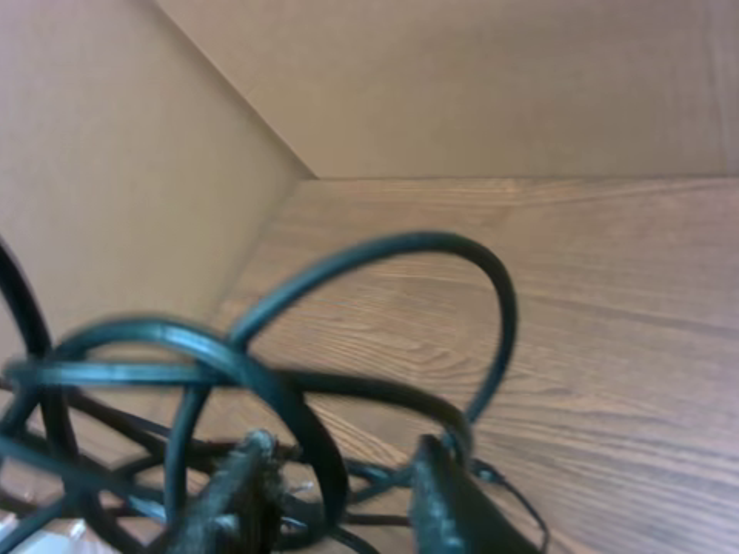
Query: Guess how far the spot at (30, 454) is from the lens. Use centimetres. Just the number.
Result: 10.0
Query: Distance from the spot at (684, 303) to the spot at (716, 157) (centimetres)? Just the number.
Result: 15.3
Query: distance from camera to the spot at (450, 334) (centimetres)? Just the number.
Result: 59.5
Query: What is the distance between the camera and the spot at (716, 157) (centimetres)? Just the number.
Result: 49.3
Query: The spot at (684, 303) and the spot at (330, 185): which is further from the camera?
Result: spot at (330, 185)
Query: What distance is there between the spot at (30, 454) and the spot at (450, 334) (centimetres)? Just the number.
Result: 52.3
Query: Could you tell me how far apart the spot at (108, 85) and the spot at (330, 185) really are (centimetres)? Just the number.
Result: 40.0
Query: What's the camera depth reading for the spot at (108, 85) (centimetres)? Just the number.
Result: 77.3
